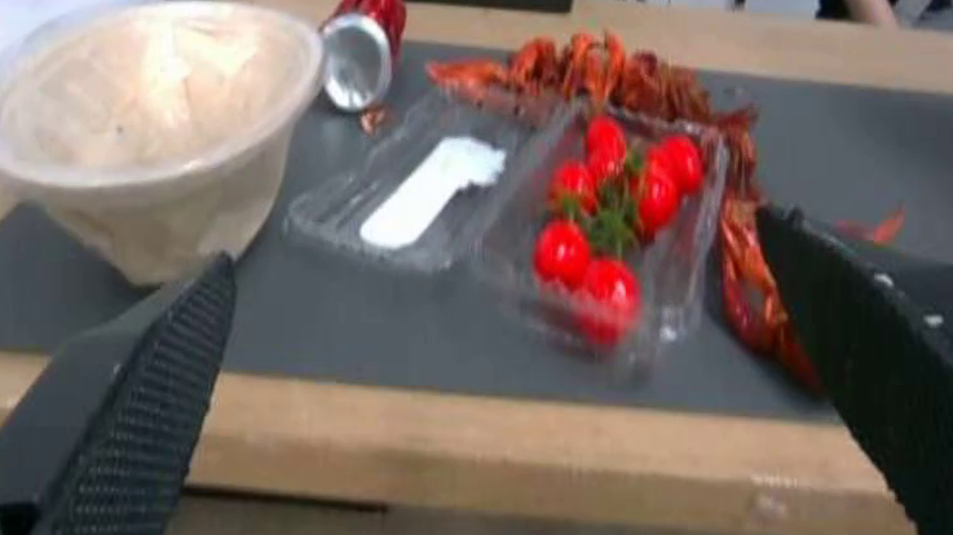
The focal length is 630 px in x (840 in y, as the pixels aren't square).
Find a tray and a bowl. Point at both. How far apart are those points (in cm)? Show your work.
Tray: pixel (608, 222), depth ≈ 33.3 cm
Bowl: pixel (136, 116), depth ≈ 36.1 cm
Difference in the image plane ≈ 26.8 cm
Depth difference = 36.1 - 33.3 = 2.8 cm
Distance = sqrt(difference in the image plane^2 + depth difference^2) = sqrt(26.8^2 + 2.8^2) = 26.9 cm
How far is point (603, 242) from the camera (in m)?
0.32
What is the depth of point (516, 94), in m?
0.47
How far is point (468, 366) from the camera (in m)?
0.28
